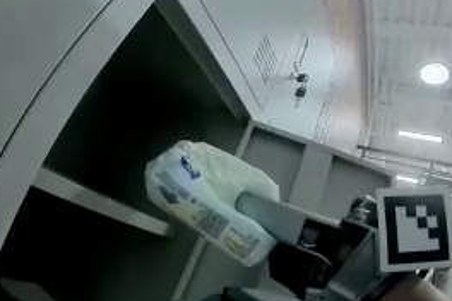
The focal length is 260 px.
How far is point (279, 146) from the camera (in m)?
0.413
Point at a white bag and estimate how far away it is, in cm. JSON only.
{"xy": [196, 182], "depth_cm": 24.0}
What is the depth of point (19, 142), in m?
0.155
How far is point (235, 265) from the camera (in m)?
0.365
